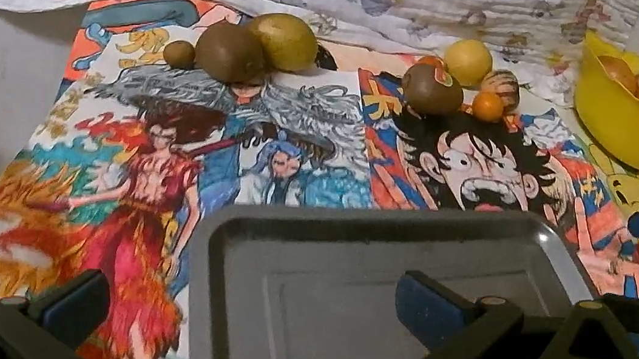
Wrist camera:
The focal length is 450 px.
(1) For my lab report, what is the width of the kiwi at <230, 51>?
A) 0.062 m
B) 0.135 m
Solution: A)
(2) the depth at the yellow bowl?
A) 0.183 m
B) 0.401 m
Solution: B)
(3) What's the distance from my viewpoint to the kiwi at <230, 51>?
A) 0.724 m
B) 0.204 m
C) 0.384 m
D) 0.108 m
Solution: C)
